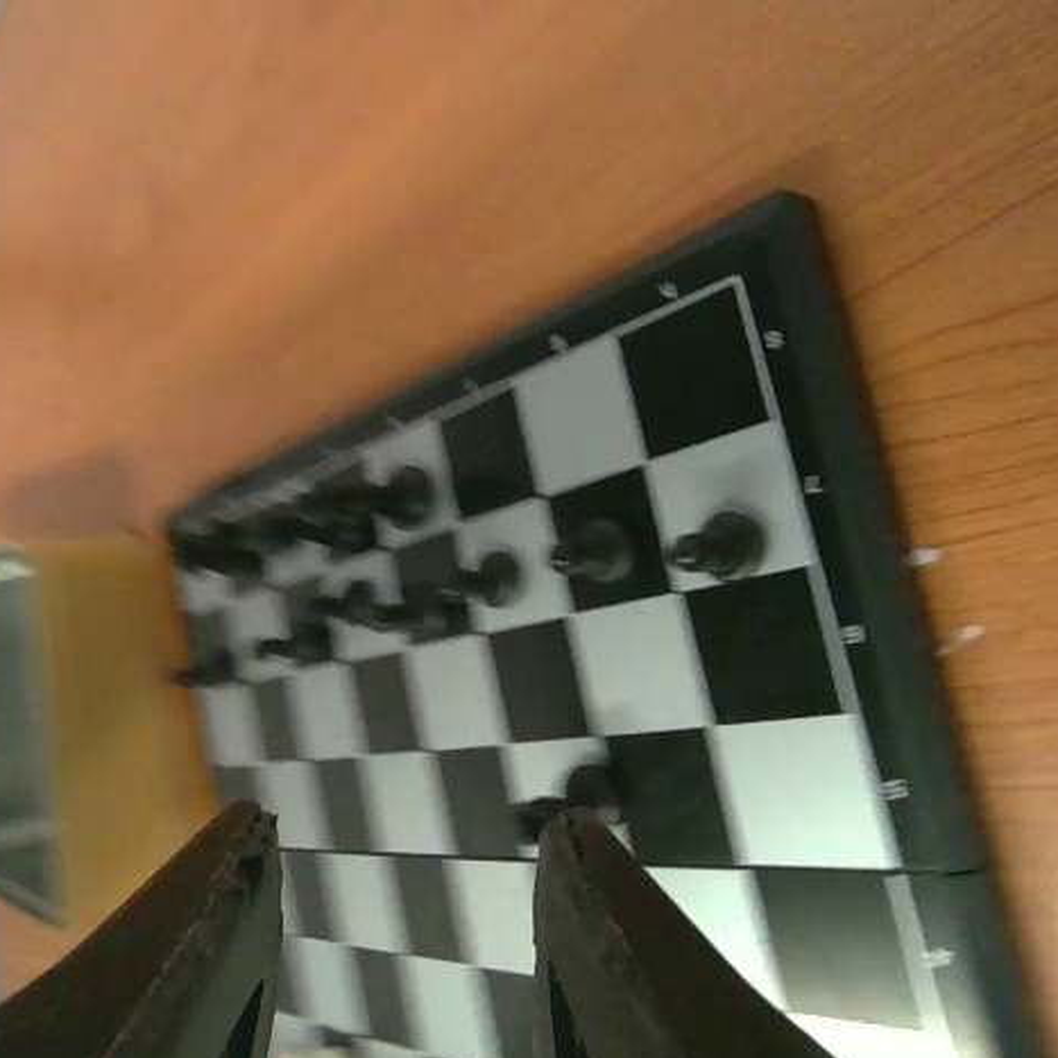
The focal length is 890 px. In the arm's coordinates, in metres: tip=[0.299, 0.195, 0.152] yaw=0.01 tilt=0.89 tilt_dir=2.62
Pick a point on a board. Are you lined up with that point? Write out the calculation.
Board: pixel (764, 719)
Spot straight below the gripper: (862, 664)
Gap right in the picture ≈ -0.020 m
Gap up in the picture ≈ -0.016 m
Picture right, in the arm's axes = (cos(yaw), sin(yaw)) = (cos(0.01), sin(0.01)) = (1.000, 0.010)
Picture up, in the arm's axes = (-sin(yaw), cos(yaw)) = (-0.010, 1.000)
Move = gap right × picture right + gap up × picture up = -0.020 × (1.000, 0.010) + (-0.016) × (-0.010, 1.000) = (-0.020, -0.016) m
Goal = tip + move = (0.299, 0.195) + (-0.020, -0.016) = (0.279, 0.179) m
Length of the move = √((-0.020)² + (-0.016)²) = 0.026 m
Lined up (within 0.02 m)? 0.026 ≥ 0.02, so no
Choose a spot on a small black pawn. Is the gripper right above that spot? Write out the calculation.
Small black pawn: pixel (726, 549)
Spot straight below the gripper: (862, 664)
Gap right in the picture ≈ -0.026 m
Gap up in the picture ≈ 0.022 m
Picture right, in the arm's axes = (cos(yaw), sin(yaw)) = (cos(0.01), sin(0.01)) = (1.000, 0.010)
Picture up, in the arm's axes = (-sin(yaw), cos(yaw)) = (-0.010, 1.000)
Move = gap right × picture right + gap up × picture up = -0.026 × (1.000, 0.010) + 0.022 × (-0.010, 1.000) = (-0.026, 0.022) m
Goal = tip + move = (0.299, 0.195) + (-0.026, 0.022) = (0.273, 0.217) m
Length of the move = √((-0.026)² + 0.022²) = 0.034 m
Lined up (within 0.02 m)? 0.034 ≥ 0.02, so no
